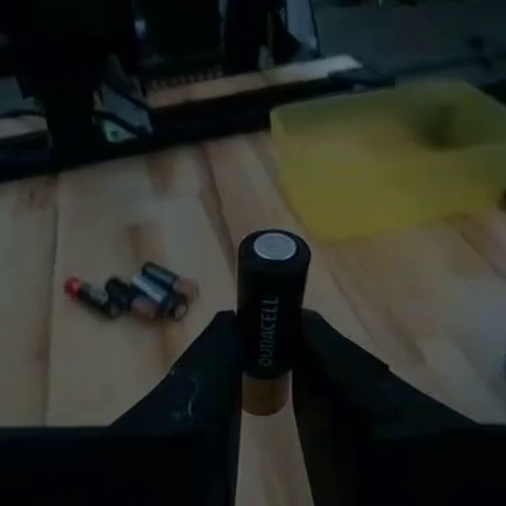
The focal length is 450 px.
Prompt: Planning a pinch grasp on the Duracell battery seen at <274, 252>: how wide is it?
[A] 1.3 centimetres
[B] 2.4 centimetres
Response: [A]

Prompt: Estimate how far the Duracell battery seen at <274, 252> lies from the copper-capped dark cylindrical battery seen at <177, 283> in the physical scene.
[A] 50.6 centimetres
[B] 24.6 centimetres
Response: [B]

Prompt: Tell which is farther away: the copper-capped dark cylindrical battery seen at <177, 283> or the Duracell battery seen at <274, 252>.
[A] the Duracell battery
[B] the copper-capped dark cylindrical battery
Response: [B]

